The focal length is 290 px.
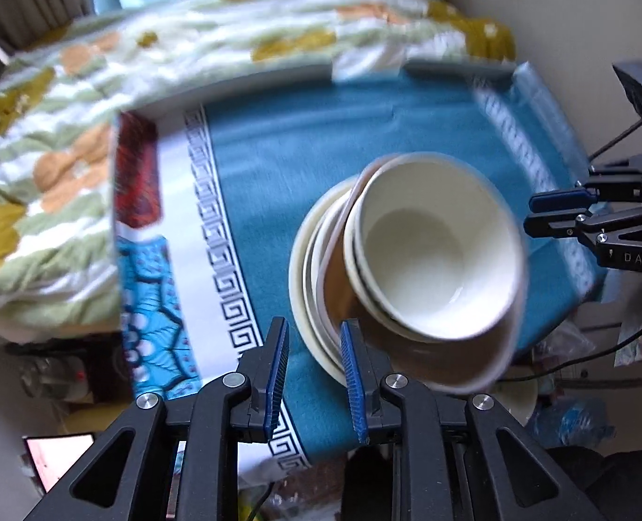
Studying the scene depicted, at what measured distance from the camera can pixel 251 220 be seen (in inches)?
10.15

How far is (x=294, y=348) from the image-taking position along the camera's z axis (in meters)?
0.23

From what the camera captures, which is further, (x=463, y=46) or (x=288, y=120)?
(x=463, y=46)

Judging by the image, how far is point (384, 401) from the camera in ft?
0.24

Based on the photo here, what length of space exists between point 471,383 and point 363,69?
65.8 cm

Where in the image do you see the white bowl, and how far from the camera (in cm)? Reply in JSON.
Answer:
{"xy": [433, 252], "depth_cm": 19.7}

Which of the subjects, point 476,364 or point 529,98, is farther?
point 529,98

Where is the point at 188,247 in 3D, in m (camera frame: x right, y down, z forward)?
(-0.120, -0.012, 0.244)

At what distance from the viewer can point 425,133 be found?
0.31 metres

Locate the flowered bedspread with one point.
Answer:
(35,191)

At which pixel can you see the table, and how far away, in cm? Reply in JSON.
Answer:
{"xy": [269, 191], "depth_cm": 26.7}

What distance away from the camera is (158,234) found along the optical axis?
243 mm

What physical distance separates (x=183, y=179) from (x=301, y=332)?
0.19 meters

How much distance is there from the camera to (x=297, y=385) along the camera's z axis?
0.22m

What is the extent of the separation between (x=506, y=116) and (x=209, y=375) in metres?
0.53

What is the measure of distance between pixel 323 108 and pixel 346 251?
8.81 inches

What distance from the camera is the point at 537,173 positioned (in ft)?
1.07

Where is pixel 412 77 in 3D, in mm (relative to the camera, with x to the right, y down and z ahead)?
(130, -256, 333)

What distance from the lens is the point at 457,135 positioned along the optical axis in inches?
12.57

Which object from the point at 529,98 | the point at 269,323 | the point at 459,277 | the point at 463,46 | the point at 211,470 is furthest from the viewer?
the point at 463,46
